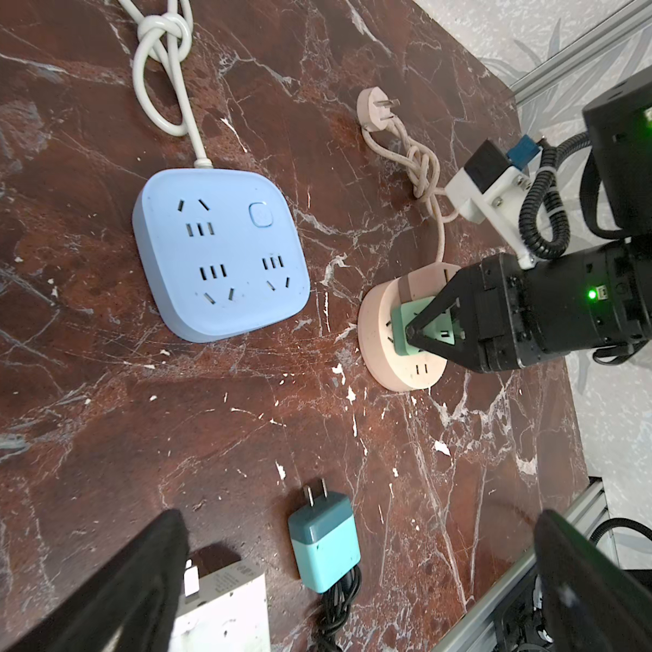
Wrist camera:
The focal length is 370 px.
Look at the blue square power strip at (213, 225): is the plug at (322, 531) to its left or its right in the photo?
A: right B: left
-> A: right
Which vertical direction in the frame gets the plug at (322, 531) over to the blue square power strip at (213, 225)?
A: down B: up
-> B: up
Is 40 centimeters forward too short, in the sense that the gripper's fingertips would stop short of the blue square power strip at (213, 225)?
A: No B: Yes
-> A: No
